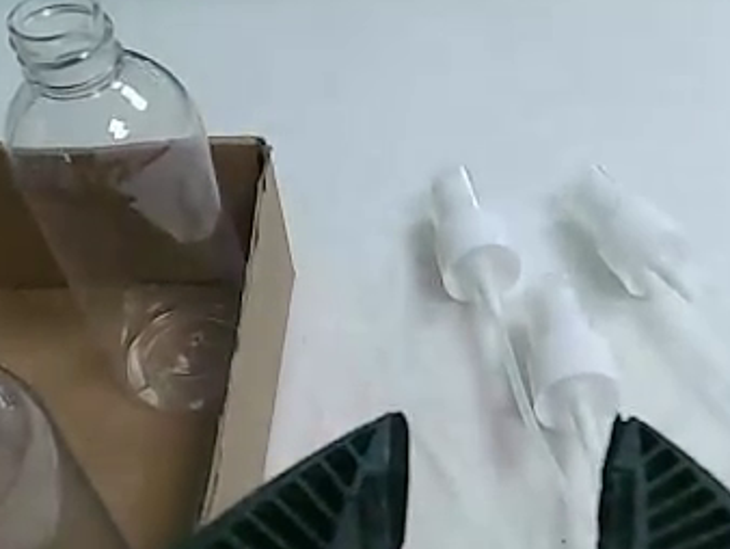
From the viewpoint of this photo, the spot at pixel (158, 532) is 248 millimetres away.
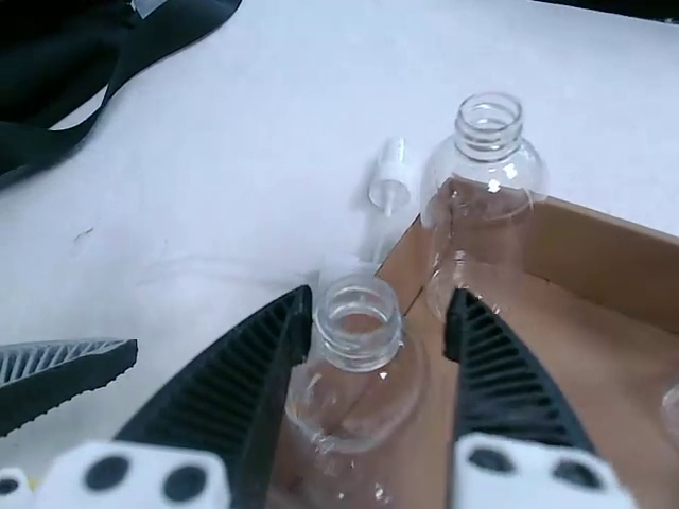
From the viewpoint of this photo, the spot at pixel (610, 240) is 200 millimetres away.
